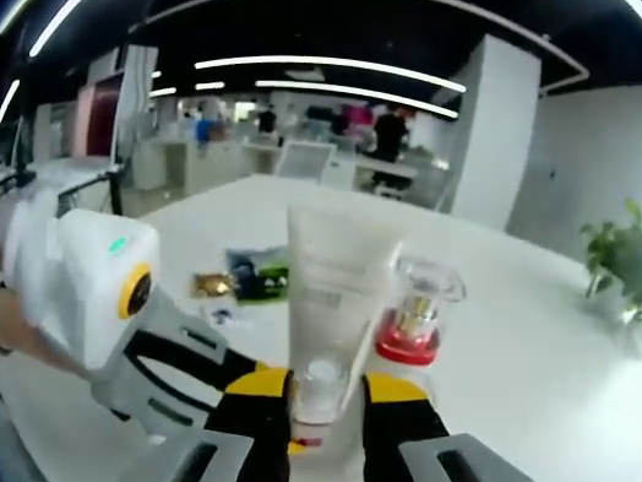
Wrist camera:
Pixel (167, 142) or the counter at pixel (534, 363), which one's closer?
counter at pixel (534, 363)
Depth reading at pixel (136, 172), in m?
2.97
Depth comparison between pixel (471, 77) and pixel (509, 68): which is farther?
pixel (471, 77)
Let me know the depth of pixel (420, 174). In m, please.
2.17
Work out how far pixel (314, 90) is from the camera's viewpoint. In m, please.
3.67
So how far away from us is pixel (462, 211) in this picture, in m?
2.57
